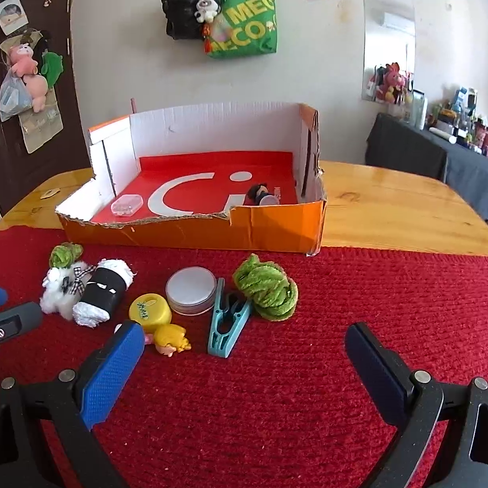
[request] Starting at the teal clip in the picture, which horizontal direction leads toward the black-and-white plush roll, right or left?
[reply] left
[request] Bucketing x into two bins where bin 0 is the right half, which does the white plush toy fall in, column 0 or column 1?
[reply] column 1
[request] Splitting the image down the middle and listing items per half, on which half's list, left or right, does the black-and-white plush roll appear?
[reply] left
